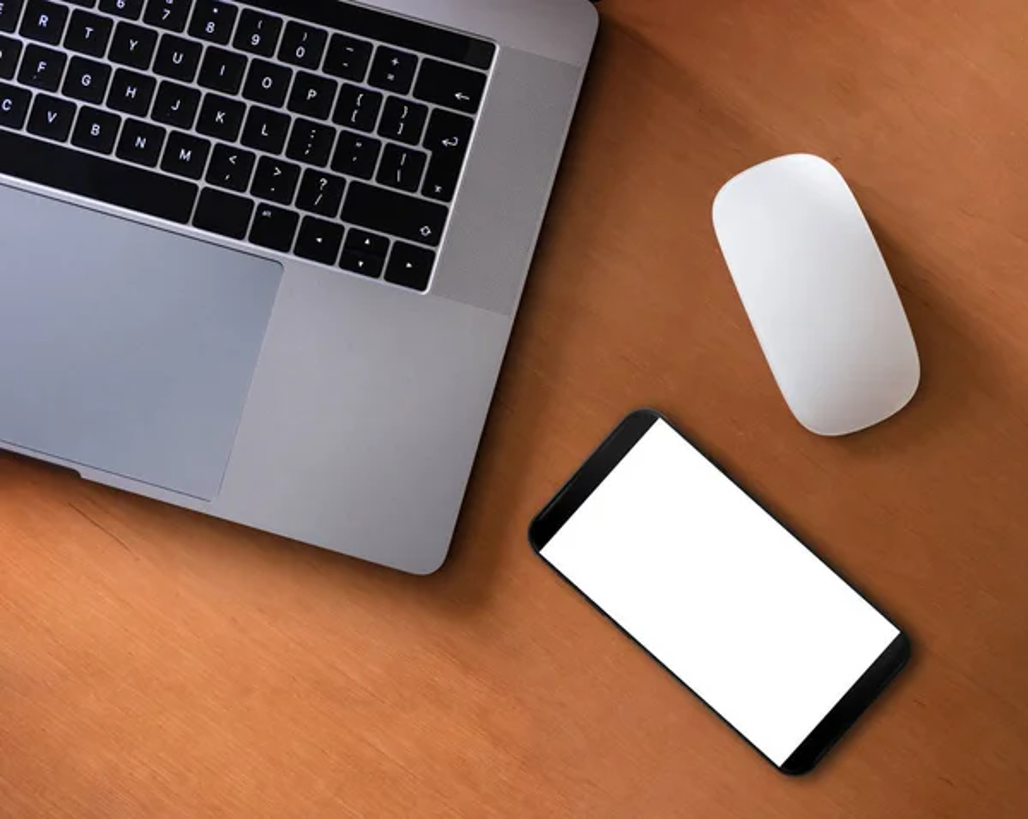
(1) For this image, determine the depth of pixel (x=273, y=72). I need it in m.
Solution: The camera is 0.691 m from pixel (x=273, y=72).
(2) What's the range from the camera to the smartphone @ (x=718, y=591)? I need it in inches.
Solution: Roughly 27.5 in from the viewpoint.
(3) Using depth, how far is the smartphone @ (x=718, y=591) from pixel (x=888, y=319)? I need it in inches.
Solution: Approximately 5.1 in.
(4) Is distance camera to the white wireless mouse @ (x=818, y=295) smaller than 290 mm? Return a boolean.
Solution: False
